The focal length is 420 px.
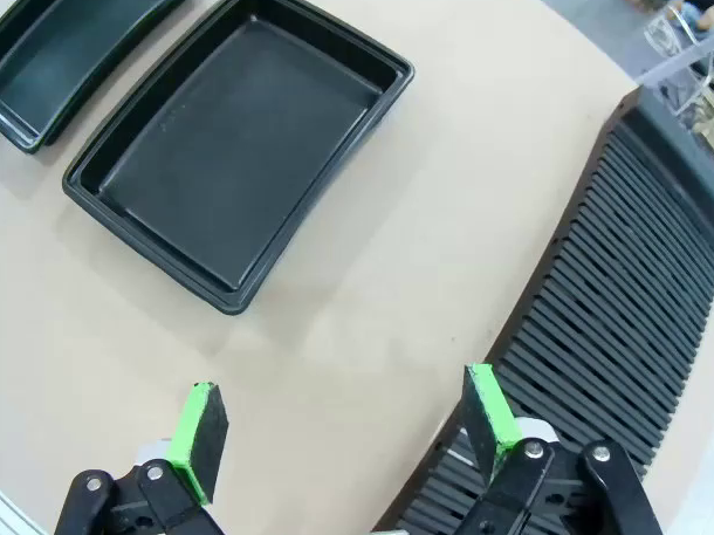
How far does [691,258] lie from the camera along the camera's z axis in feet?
0.94

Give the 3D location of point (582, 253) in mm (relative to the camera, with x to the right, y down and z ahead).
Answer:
(155, -10, 264)

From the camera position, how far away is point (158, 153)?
0.24m

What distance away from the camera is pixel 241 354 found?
0.776 feet

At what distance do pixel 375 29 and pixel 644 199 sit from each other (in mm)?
249

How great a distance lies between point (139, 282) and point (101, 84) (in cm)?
14.7

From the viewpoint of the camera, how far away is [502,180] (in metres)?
0.28

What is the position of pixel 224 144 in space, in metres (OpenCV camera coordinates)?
(-0.083, -0.077, 0.249)

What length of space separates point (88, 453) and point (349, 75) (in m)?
0.30

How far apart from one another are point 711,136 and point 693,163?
176.4 centimetres

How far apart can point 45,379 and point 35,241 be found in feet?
0.29

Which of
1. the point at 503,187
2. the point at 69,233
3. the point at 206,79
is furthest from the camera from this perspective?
the point at 503,187

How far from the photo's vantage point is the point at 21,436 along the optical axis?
20.0cm

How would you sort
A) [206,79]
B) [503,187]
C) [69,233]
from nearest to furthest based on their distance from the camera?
[69,233]
[206,79]
[503,187]

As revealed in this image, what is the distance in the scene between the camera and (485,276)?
270 millimetres

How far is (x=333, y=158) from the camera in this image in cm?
23.4

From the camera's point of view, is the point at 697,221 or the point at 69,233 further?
the point at 697,221

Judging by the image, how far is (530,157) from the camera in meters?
0.29

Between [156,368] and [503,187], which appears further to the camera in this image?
[503,187]

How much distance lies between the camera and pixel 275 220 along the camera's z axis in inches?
9.75

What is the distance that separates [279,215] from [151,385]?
128 millimetres

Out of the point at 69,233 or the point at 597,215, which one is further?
the point at 597,215

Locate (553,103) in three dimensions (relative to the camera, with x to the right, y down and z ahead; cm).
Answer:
(16.0, -13.5, 30.4)
